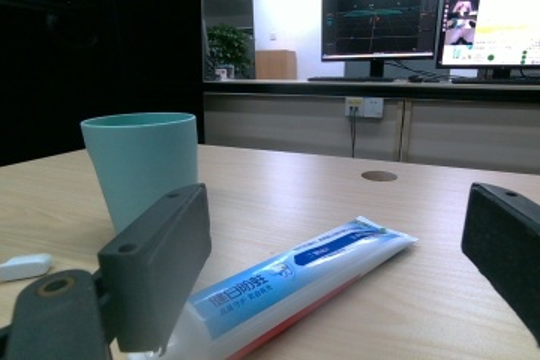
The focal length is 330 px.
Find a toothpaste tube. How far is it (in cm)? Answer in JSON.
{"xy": [239, 311], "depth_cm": 15.2}
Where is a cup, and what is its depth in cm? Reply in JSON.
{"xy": [141, 144], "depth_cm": 23.6}
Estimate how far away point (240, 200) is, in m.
0.367
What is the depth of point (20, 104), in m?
1.129
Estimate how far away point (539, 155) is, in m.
1.331
